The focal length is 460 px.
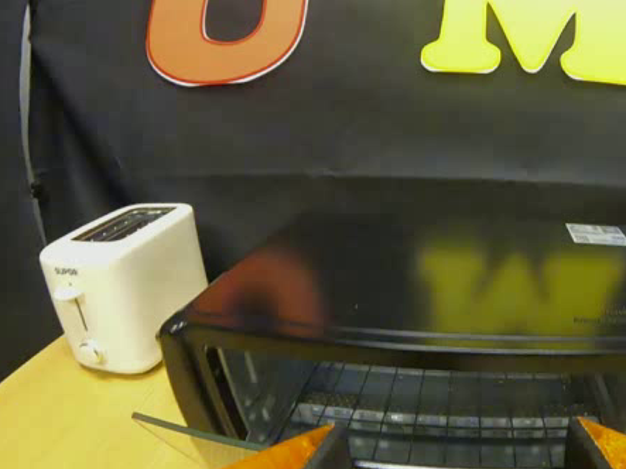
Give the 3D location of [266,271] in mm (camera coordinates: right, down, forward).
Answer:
(-28, 24, 265)

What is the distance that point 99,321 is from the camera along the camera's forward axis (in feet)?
1.383

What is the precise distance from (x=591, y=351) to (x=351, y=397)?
0.751ft

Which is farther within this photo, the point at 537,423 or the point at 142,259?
the point at 142,259

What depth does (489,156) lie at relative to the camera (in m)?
0.544

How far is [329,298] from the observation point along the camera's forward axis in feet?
0.729

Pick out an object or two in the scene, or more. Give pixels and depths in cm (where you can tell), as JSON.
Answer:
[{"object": "black electric oven", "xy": [471, 351], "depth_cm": 16.3}, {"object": "wire rack", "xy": [428, 414]}, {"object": "white toaster", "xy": [122, 283], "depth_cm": 42.3}]

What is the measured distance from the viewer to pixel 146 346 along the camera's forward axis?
452 millimetres

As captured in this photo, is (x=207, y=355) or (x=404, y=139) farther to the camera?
(x=404, y=139)

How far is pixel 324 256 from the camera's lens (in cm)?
27.9

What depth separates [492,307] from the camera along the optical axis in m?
0.194

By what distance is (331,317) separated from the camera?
0.205 m

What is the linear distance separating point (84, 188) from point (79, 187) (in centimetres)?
1.1

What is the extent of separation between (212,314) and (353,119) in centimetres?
43.6

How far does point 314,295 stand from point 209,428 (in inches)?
4.52

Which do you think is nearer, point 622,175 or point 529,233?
point 529,233

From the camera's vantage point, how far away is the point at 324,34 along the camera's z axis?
57.0 cm

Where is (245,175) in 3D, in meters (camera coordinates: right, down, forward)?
(-0.101, -0.093, 0.644)
